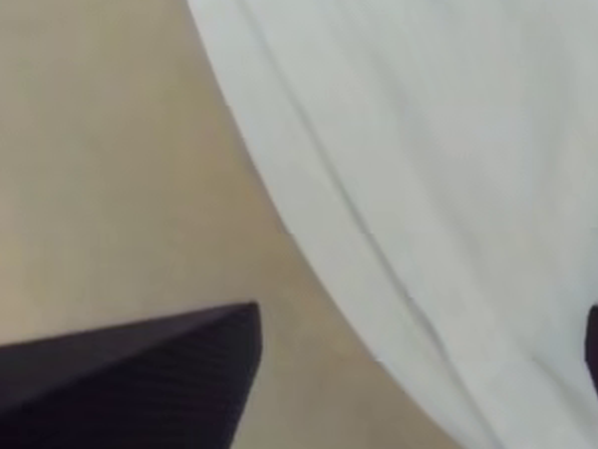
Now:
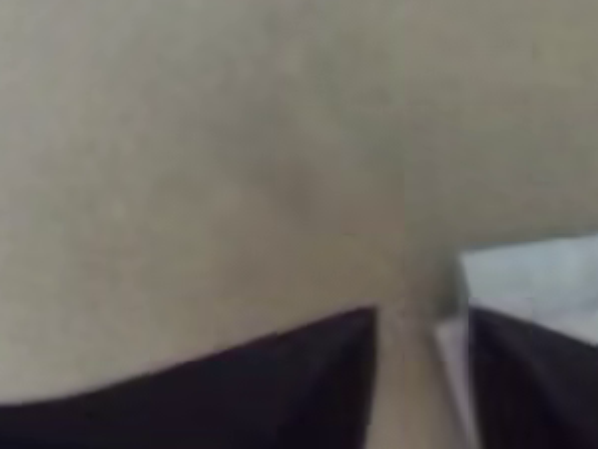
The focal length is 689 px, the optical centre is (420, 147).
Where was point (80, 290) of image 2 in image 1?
out of view
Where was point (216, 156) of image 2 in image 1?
out of view
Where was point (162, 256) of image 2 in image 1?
out of view
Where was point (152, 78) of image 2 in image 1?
out of view
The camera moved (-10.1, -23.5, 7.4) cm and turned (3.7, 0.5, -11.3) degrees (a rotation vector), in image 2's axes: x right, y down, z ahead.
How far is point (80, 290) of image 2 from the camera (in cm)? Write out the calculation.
Match in image 1: out of view, so can't triangulate
Depth ≈ 12.5 cm
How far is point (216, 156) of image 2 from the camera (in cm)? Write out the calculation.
Match in image 1: out of view, so can't triangulate
Depth ≈ 13.2 cm
